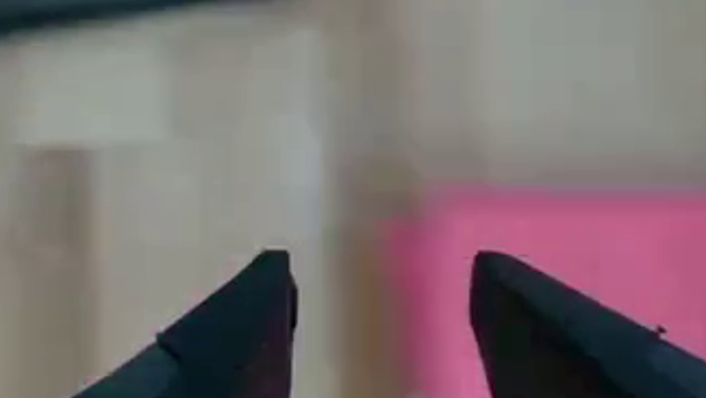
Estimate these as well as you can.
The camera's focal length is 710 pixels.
[INFO] larger camera distance pixel 227,394 or pixel 661,253: pixel 661,253
[INFO] pixel 46,194 camera distance: 7.9 in
[INFO] measured depth of pixel 290,3: 7.8 in
[INFO] pixel 3,83 z-depth: 7.9 in
